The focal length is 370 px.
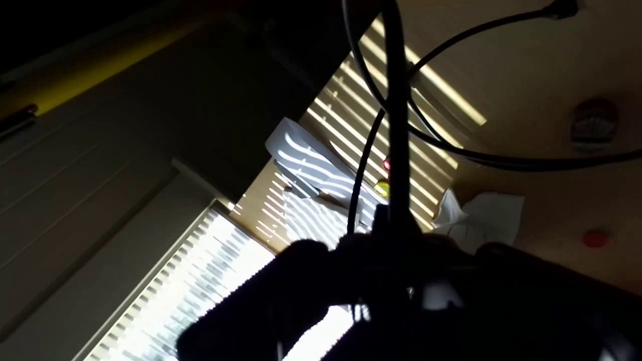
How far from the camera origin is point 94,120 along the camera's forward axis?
3.092 ft

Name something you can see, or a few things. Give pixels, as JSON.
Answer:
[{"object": "cable", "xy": [398, 125]}]

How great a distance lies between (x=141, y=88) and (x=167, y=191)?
335 mm

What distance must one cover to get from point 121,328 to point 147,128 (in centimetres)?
52.2

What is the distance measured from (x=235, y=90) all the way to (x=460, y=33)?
922 millimetres

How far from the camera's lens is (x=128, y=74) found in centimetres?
105.5

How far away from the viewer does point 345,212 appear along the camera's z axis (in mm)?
739

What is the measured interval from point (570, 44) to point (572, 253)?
357 millimetres

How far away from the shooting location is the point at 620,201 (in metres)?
0.520

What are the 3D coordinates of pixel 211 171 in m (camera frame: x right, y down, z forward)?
(-0.317, -0.032, 1.042)

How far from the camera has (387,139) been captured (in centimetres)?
60.5

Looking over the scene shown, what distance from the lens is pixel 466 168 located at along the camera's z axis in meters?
0.583

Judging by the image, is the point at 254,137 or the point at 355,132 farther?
the point at 254,137

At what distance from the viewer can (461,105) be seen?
0.517 meters

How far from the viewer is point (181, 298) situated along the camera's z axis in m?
0.825

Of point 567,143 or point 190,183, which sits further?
point 190,183

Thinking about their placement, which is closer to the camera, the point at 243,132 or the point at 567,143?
the point at 567,143

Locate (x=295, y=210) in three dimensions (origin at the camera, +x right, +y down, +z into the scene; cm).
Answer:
(-6.2, 6.2, 81.5)
